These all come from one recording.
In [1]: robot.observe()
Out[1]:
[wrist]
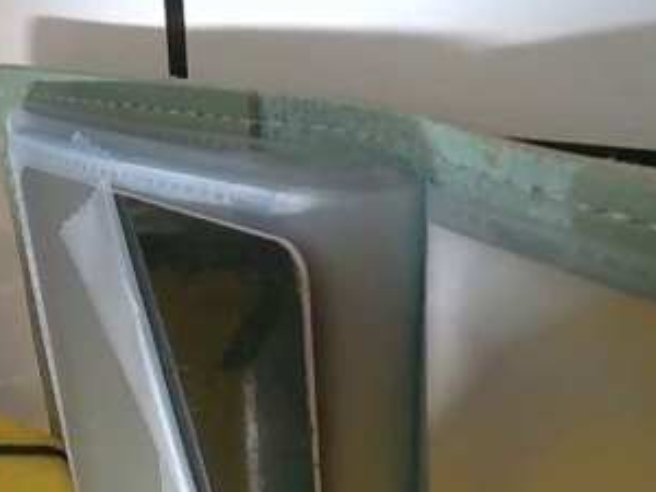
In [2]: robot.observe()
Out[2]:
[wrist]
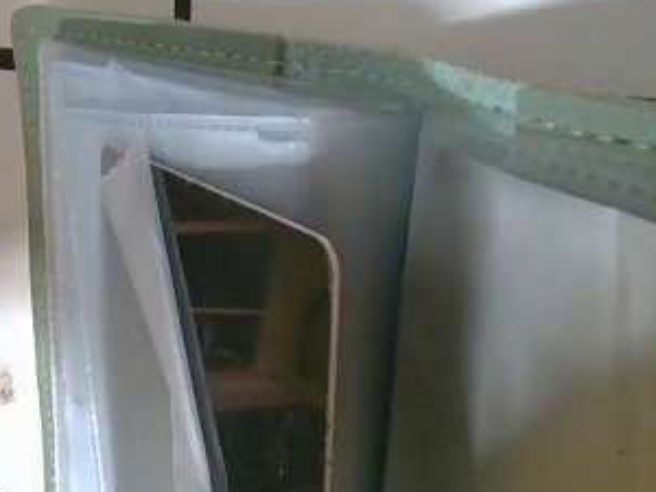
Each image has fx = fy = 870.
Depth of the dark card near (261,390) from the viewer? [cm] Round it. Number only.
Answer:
9
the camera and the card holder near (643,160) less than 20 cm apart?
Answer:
yep
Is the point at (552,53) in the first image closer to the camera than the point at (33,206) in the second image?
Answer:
yep
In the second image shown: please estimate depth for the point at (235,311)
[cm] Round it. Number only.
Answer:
9
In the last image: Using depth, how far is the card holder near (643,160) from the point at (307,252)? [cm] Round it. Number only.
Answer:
3
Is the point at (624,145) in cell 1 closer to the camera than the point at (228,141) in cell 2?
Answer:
yep
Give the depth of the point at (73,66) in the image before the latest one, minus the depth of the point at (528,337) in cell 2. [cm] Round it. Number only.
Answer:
4
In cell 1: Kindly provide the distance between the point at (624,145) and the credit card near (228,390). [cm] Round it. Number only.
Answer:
4
